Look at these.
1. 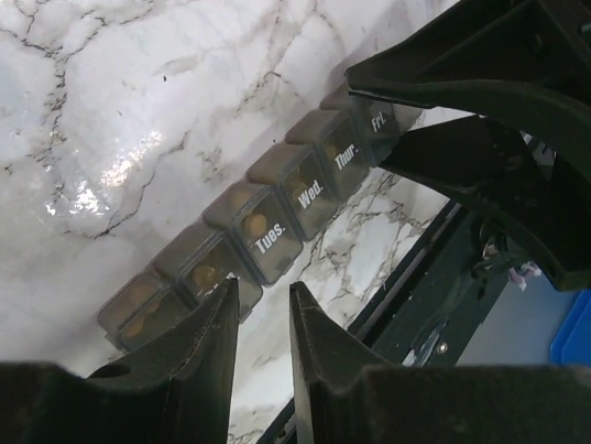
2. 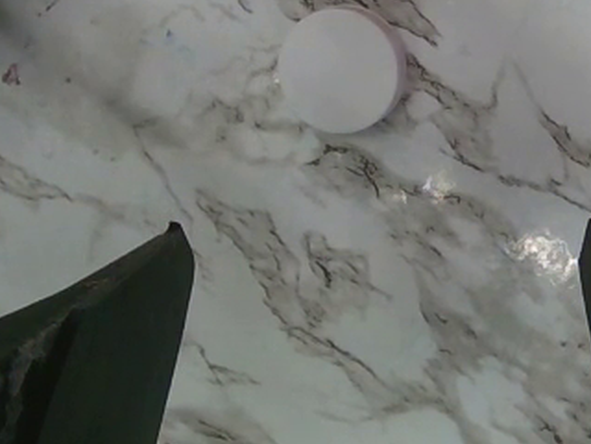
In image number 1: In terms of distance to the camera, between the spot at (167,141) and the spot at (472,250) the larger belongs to the spot at (472,250).
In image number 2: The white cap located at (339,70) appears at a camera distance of 0.221 m.
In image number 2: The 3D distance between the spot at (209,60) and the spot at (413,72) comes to 0.069 m.
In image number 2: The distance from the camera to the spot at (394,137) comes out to 0.233 m.
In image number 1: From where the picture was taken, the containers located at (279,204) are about 0.177 m away.
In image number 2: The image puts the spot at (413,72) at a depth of 0.224 m.
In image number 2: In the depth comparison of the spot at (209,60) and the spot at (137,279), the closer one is the spot at (137,279).
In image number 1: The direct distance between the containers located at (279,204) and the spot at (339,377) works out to 0.113 m.
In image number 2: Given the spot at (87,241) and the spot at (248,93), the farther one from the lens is the spot at (87,241).
